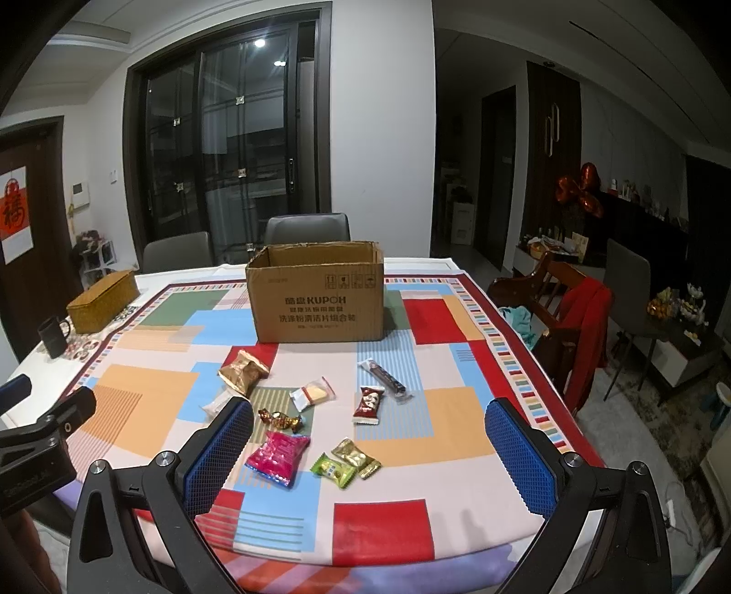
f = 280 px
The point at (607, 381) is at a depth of 1.30 m.
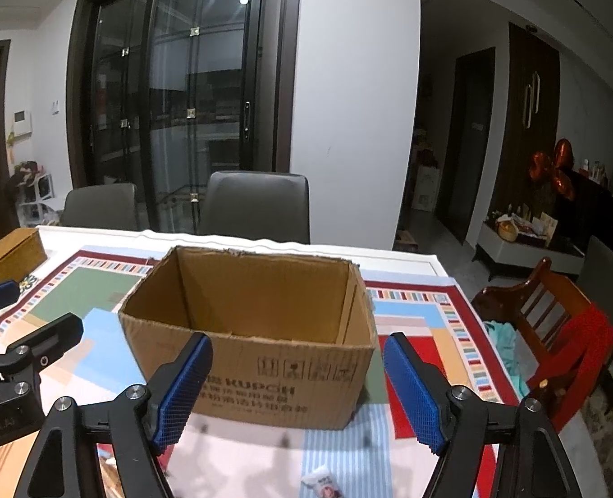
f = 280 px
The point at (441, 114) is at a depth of 3.02 m.
